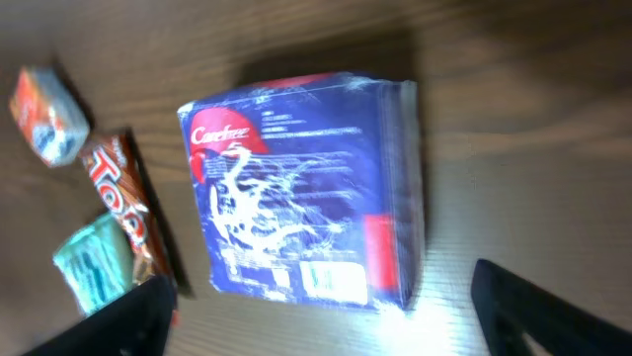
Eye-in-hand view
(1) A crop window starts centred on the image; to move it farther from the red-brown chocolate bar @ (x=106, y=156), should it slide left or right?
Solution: right
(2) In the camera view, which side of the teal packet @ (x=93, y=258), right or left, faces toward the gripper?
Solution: right
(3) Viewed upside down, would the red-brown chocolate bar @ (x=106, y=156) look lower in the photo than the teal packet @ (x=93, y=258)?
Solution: yes
